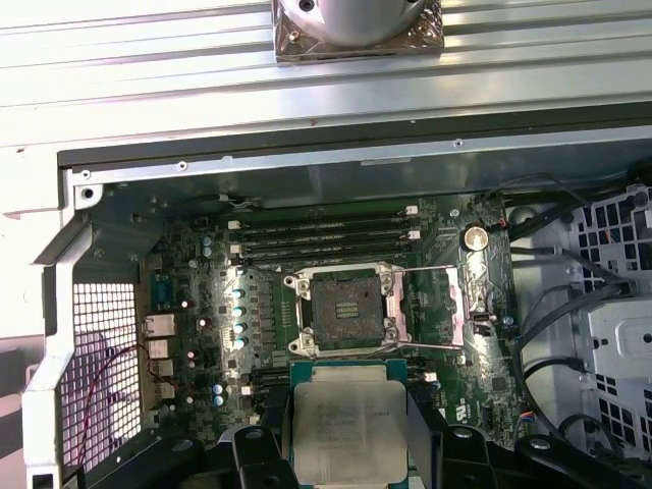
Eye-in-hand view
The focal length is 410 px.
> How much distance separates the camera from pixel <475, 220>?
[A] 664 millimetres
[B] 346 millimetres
[B] 346 millimetres
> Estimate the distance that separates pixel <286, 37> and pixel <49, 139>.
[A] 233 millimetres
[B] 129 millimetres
[A] 233 millimetres
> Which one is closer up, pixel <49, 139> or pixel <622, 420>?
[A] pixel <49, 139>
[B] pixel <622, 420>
[B] pixel <622, 420>
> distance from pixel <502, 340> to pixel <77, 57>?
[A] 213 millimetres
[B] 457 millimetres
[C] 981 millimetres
[B] 457 millimetres
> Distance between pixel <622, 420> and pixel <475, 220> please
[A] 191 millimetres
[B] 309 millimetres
[A] 191 millimetres
